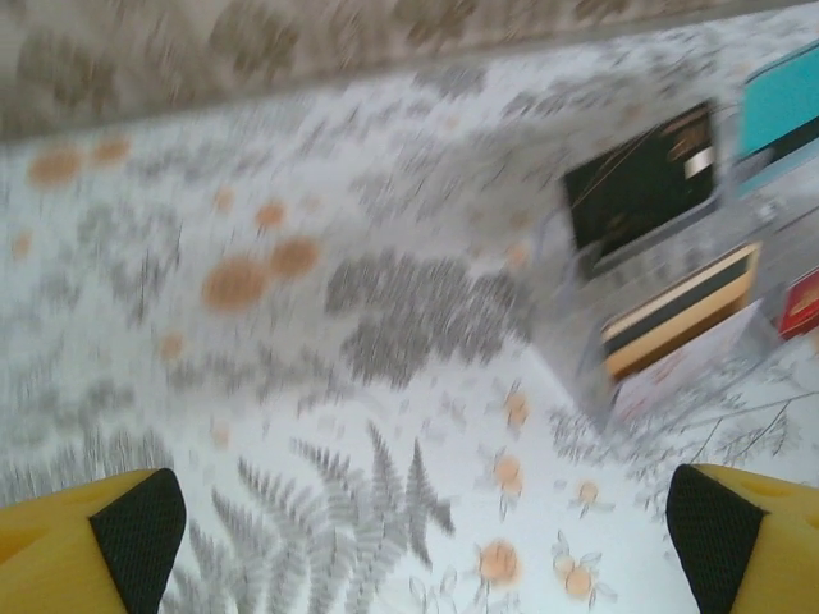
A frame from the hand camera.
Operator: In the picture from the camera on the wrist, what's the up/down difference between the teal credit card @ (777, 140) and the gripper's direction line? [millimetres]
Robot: up by 41 mm
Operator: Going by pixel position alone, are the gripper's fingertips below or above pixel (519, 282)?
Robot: below
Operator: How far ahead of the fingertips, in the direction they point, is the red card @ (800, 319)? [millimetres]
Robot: around 169 mm
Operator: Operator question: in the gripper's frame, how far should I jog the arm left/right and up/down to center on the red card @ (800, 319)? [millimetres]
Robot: right by 207 mm and down by 50 mm
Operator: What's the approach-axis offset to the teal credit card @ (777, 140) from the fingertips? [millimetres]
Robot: around 176 mm
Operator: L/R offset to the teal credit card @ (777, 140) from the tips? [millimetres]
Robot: right by 170 mm
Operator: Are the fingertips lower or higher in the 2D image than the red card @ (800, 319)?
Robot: lower
